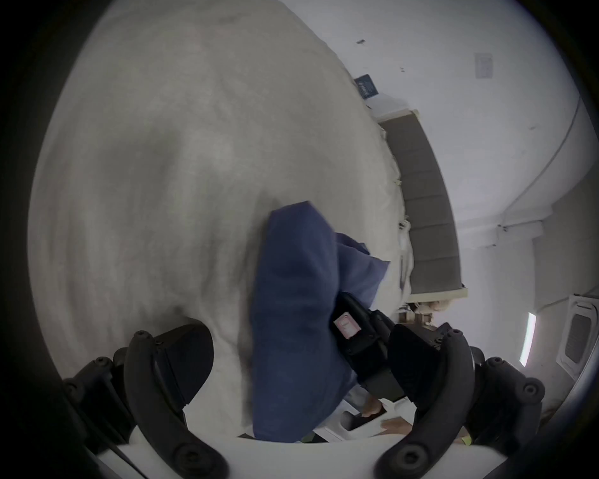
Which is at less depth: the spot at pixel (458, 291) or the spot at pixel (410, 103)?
the spot at pixel (458, 291)

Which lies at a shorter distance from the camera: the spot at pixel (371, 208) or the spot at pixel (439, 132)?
the spot at pixel (371, 208)

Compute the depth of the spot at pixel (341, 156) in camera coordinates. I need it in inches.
around 9.4 inches

